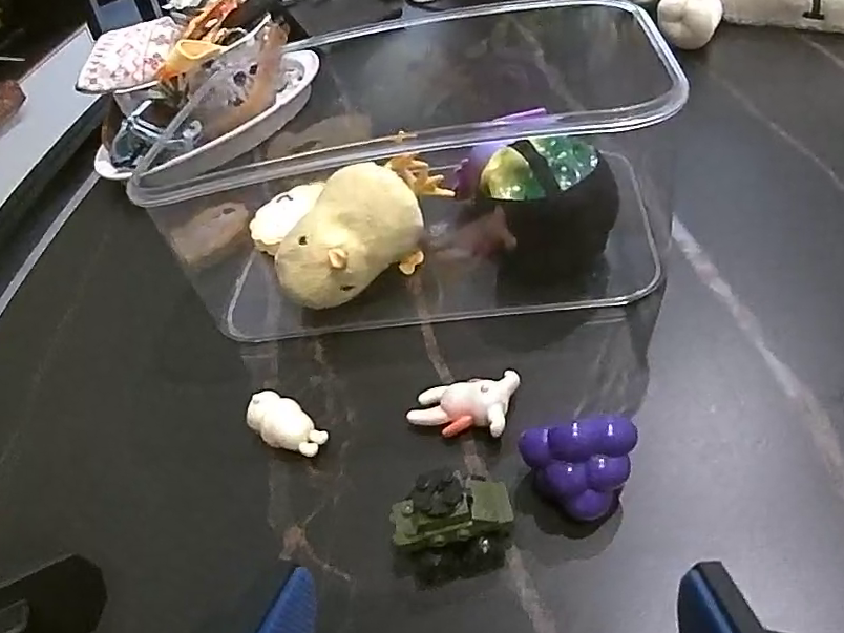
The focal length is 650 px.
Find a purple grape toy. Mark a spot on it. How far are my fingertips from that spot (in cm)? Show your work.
Where the fingertips would meet: at (500, 572), depth ≈ 12.9 cm
Purple grape toy: at (579, 461), depth ≈ 20.3 cm
Ahead = object depth − fingertip depth = 20.3 − 12.9 = 7.4 cm
Right of the fingertips ≈ 2.6 cm
Down from the fingertips ≈ -1.5 cm
Total distance = √(ahead² + right² + down²) = √(7.4² + 2.6² + (-1.5)²) = 8.0 cm
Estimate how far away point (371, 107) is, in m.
0.347
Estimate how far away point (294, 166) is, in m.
0.218
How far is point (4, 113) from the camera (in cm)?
103.9
